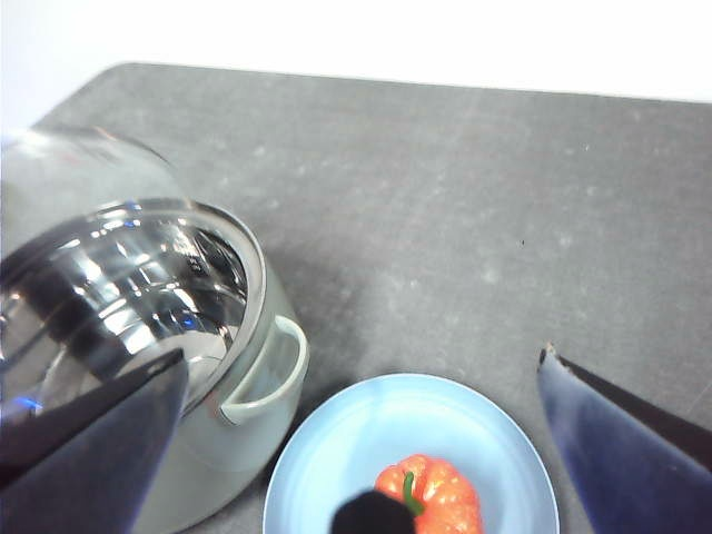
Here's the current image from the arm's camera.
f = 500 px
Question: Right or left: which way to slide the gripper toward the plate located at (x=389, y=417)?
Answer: Right.

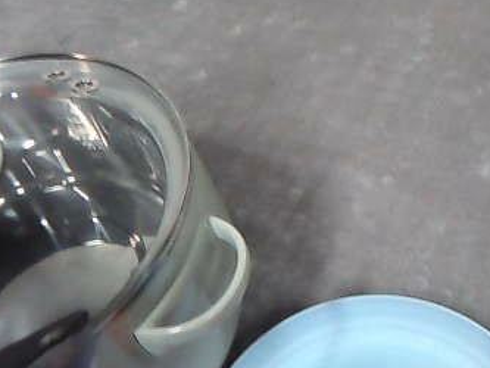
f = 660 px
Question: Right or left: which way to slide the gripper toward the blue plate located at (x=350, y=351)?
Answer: Right.

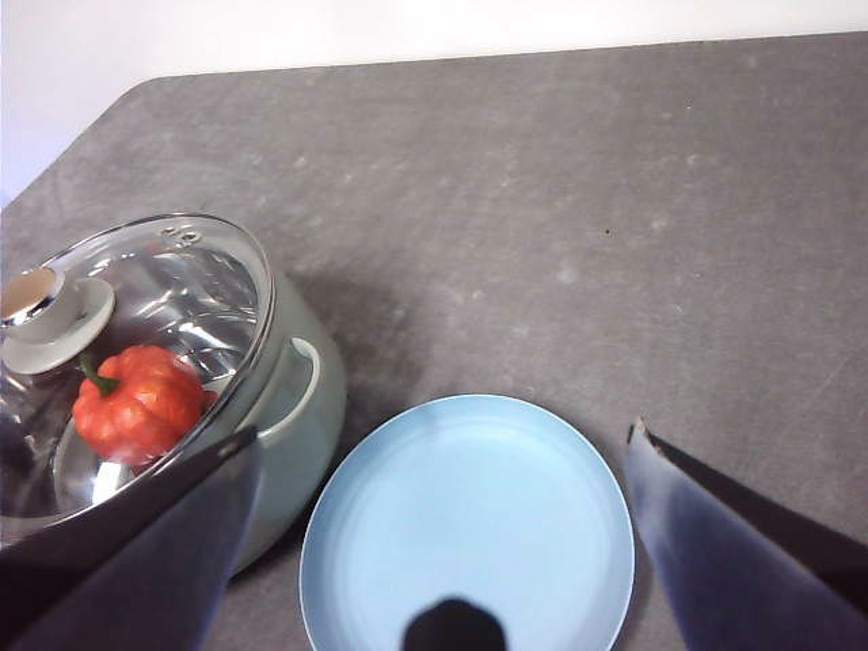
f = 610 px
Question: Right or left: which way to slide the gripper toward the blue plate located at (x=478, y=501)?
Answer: Right.

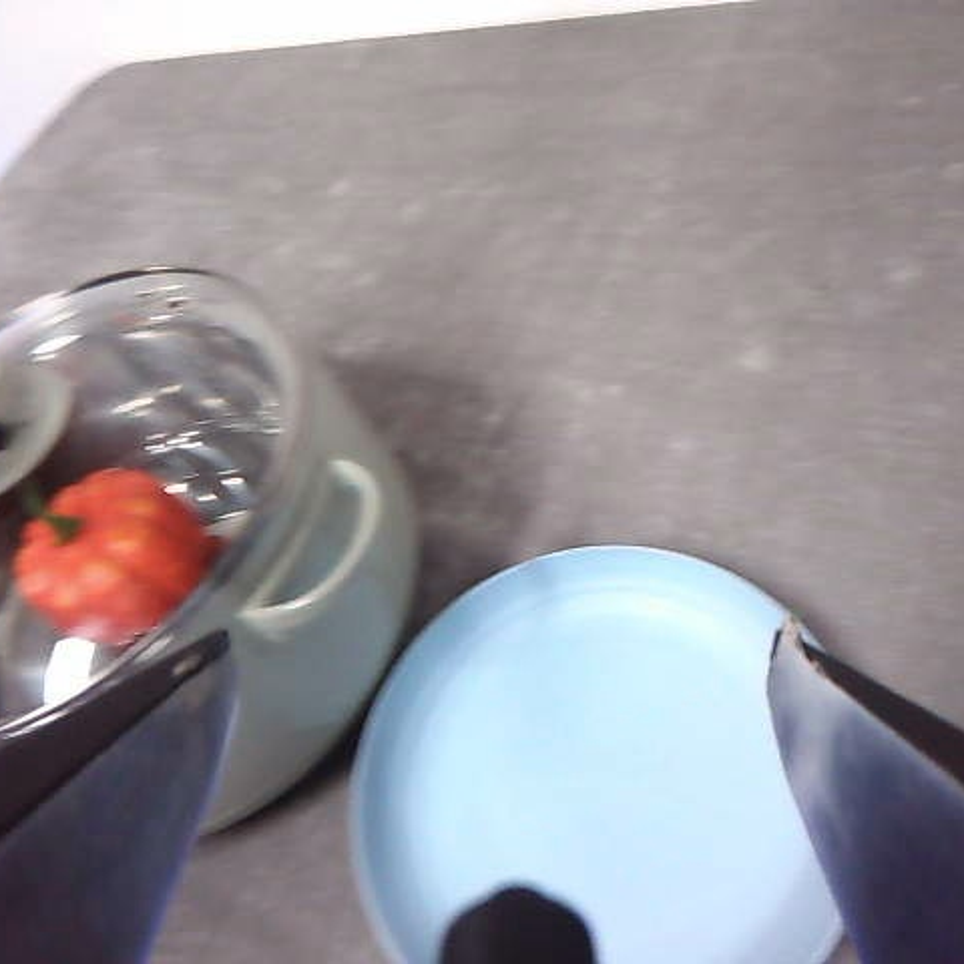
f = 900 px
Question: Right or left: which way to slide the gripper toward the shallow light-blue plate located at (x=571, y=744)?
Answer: Right.

